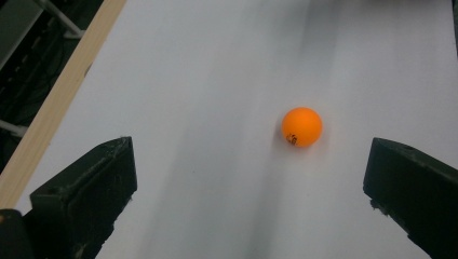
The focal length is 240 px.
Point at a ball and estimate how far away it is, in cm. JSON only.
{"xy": [301, 126], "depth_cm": 22.4}
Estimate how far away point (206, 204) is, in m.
0.255
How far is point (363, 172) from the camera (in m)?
0.228
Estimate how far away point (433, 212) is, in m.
0.065
